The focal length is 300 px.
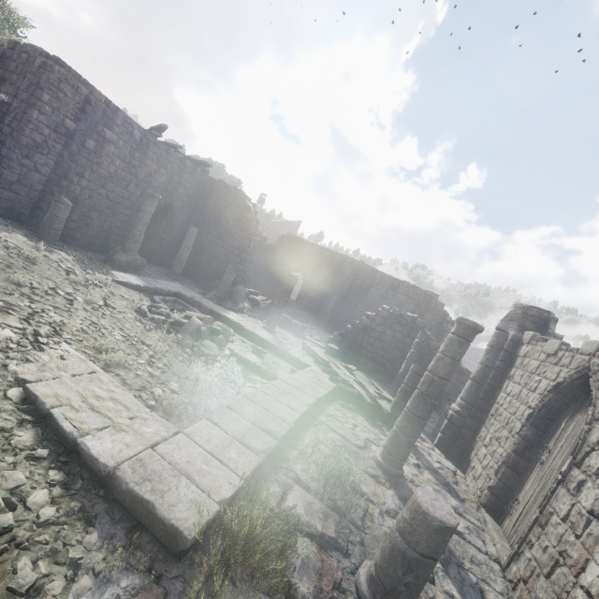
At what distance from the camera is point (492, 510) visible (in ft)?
23.6

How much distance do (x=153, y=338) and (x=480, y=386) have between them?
10.6m

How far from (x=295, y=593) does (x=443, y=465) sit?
287 inches

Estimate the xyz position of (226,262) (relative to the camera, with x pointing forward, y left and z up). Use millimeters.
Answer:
(19984, 4840, 2467)

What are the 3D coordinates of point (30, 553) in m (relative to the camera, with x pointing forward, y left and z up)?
(2.66, 2.39, -2.26)

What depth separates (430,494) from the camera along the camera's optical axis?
3.90m

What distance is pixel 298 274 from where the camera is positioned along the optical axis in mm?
15633

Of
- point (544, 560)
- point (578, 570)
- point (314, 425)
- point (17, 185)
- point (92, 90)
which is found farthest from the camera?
point (92, 90)

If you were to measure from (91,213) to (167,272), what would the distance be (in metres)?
5.01

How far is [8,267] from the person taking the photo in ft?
22.4

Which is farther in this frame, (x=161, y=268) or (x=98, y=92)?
(x=161, y=268)

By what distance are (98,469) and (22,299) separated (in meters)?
4.60

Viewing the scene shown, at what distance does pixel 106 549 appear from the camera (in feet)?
9.82

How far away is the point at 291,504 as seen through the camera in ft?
15.5

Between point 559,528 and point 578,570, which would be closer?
point 578,570

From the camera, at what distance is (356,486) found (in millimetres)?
5879

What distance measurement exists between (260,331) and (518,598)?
10460 mm

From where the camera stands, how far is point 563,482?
532cm

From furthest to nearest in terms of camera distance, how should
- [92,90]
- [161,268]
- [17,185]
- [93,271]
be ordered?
1. [161,268]
2. [92,90]
3. [17,185]
4. [93,271]

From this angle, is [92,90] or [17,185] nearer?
[17,185]

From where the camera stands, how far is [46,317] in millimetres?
5969

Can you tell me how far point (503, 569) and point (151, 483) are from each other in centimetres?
647

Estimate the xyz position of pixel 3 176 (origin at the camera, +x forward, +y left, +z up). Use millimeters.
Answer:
(11258, 11135, 4626)
